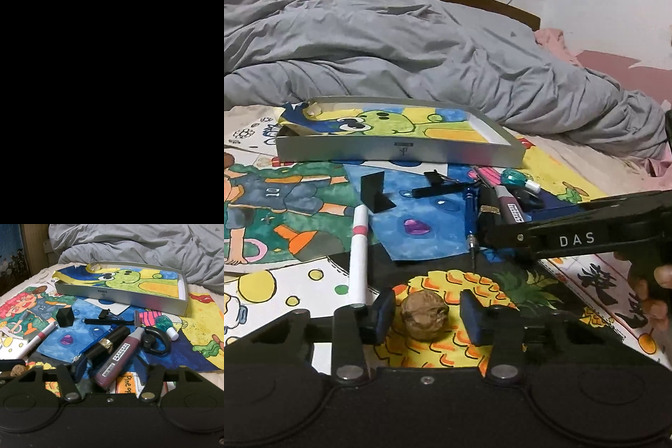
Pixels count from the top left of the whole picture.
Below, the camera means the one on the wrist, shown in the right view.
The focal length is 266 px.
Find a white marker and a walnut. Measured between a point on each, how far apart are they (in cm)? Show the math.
White marker: pixel (360, 257), depth ≈ 18.1 cm
Walnut: pixel (425, 319), depth ≈ 13.4 cm
Gap across the image ≈ 5.4 cm
Depth gap = 18.1 − 13.4 = 4.7 cm
Straight-line distance = √(gap across the image² + depth gap²) = √(5.4² + 4.7²) = 7.2 cm
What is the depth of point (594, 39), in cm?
83.2
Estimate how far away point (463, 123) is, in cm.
51.8
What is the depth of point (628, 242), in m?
0.11
